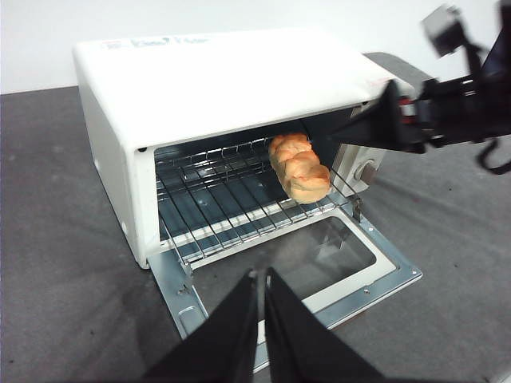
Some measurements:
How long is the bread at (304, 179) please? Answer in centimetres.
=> 10.0 centimetres, roughly.
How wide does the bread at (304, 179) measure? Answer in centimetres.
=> About 5.6 centimetres across.
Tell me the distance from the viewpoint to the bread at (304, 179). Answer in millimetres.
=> Roughly 438 millimetres from the viewpoint.
